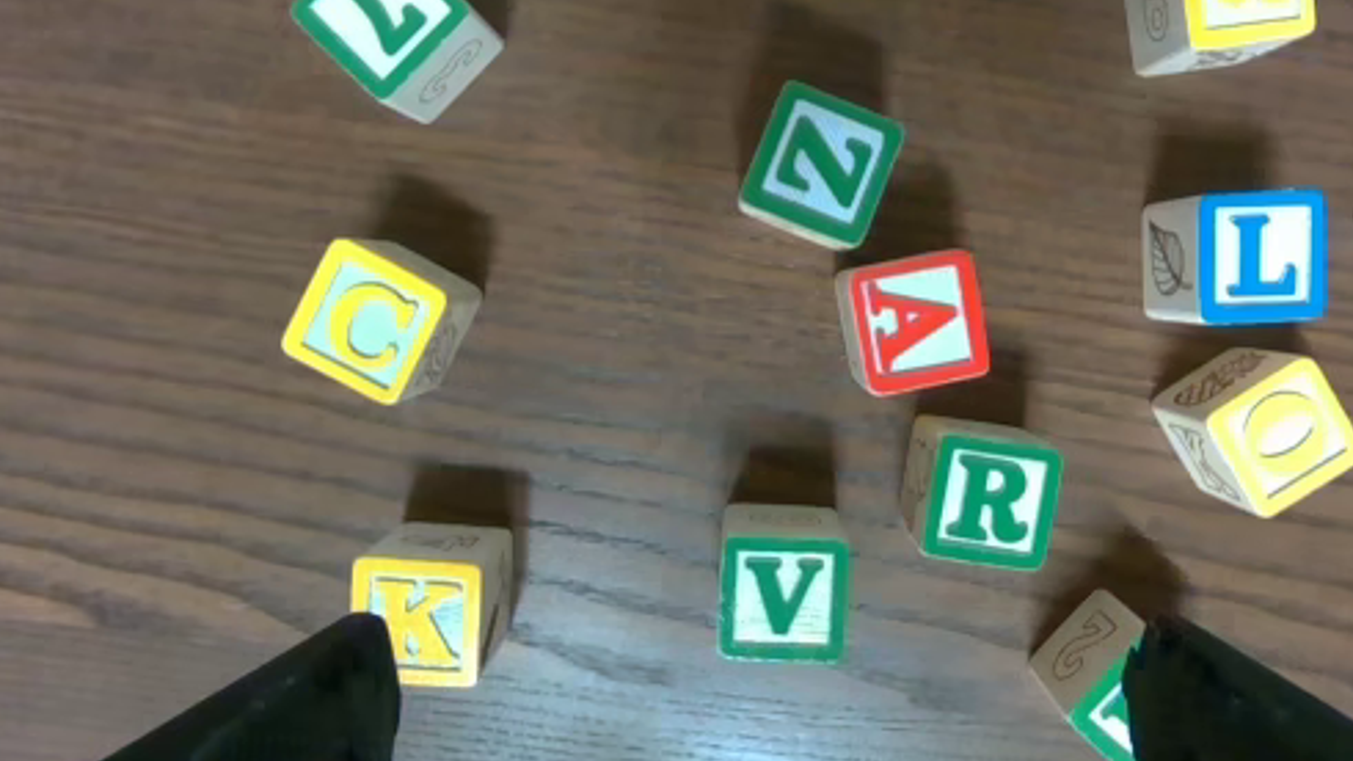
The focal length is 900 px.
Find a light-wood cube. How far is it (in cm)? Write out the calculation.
Location: (434, 574)
Opposite edges: (351, 605), (508, 605)
Span in pixels = 508 - 351 = 157 px
Actual span ≈ 3.6 cm
Distance = focal length × actual span / span in pixels = 900 × 3.6 / 157 = 20.6 cm
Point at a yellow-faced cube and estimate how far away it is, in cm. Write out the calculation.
Location: (1255, 420)
Opposite edges: (1215, 358), (1301, 496)
Span in pixels = √((1301 - 1215)² + (496 - 358)²) = 163 px
Actual span ≈ 3.9 cm
Distance = focal length × actual span / span in pixels = 900 × 3.9 / 163 = 21.5 cm
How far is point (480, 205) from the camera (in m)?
0.232
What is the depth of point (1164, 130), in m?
0.234
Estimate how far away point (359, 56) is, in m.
0.199
